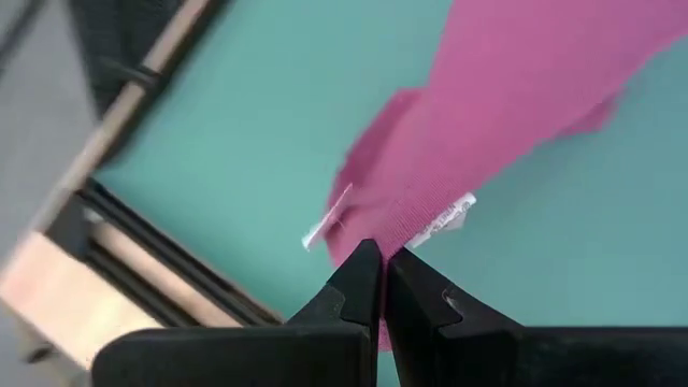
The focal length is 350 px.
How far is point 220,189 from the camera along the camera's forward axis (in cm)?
41.7

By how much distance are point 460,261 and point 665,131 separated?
27.0cm

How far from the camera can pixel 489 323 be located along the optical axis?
0.192 feet

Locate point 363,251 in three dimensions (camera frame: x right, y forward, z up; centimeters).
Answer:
(0.5, 9.6, -1.5)

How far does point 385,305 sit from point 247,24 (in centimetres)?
44.4

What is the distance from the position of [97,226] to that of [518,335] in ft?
1.58

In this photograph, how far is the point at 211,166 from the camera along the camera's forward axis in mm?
421

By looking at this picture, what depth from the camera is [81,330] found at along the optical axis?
39.0 cm

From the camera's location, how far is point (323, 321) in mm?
61

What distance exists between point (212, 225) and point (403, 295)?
0.38 metres

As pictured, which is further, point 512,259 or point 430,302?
point 512,259

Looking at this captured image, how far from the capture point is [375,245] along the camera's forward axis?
0.10 metres

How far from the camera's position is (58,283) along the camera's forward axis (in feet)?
1.30

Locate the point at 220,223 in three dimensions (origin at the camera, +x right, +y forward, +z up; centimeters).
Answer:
(-15.0, 41.2, -3.1)

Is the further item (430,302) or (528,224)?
(528,224)

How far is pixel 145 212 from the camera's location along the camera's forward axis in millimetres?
416

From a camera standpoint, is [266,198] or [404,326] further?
[266,198]
